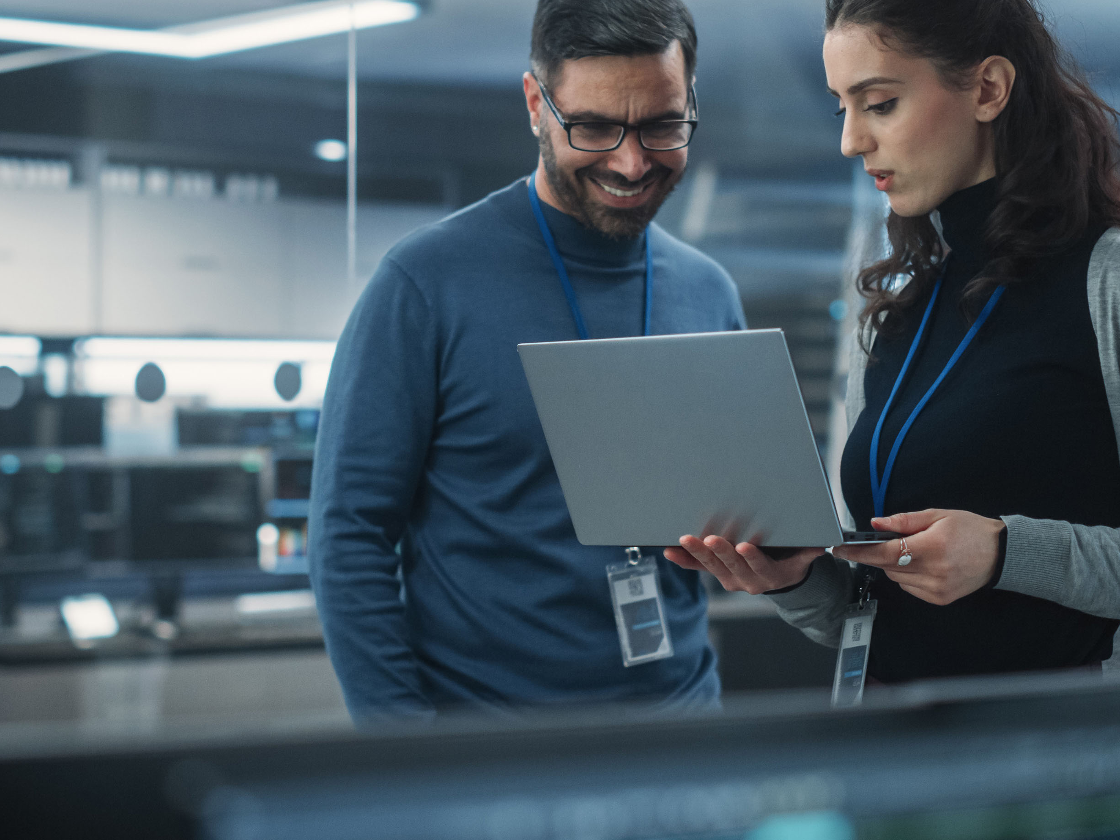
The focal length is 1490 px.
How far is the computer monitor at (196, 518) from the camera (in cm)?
339.6
